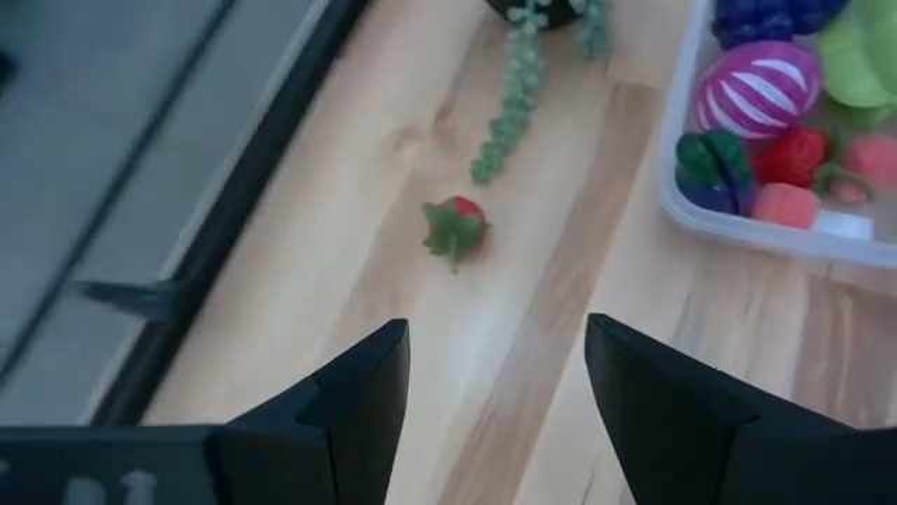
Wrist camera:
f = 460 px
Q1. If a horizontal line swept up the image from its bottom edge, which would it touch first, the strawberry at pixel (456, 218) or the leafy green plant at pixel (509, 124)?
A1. the strawberry

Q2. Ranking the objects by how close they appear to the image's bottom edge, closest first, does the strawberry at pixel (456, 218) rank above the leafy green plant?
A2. yes

